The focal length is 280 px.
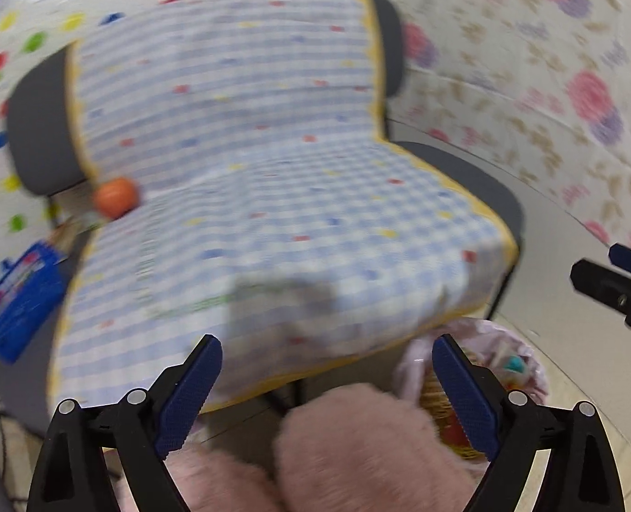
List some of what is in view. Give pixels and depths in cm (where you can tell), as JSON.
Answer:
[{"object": "blue basket", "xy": [17, 298]}, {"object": "orange ball", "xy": [115, 195], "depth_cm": 36.8}, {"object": "bin", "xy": [533, 362], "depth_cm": 35.1}, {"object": "blue checked cloth", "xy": [277, 202], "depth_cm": 35.1}]

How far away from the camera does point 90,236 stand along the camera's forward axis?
1.195 feet

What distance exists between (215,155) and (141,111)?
0.530 feet

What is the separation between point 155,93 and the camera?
345mm

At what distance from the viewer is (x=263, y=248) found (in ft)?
0.930

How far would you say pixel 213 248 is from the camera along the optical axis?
0.930 ft

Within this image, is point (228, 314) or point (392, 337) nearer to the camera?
point (228, 314)

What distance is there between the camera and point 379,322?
259 mm

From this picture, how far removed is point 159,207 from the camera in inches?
15.21

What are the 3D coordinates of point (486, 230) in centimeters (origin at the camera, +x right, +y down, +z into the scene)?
(21.4, -3.4, 30.7)

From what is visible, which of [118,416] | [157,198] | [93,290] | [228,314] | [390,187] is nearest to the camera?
[118,416]

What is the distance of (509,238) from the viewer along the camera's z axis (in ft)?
0.998

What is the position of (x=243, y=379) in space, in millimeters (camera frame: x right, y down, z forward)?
(-66, 111, 231)

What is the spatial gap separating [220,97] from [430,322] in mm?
458

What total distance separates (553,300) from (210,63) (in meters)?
0.936

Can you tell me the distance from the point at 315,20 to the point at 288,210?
384 millimetres

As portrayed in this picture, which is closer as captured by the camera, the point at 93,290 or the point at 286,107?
the point at 93,290

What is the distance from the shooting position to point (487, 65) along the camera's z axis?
45.5cm
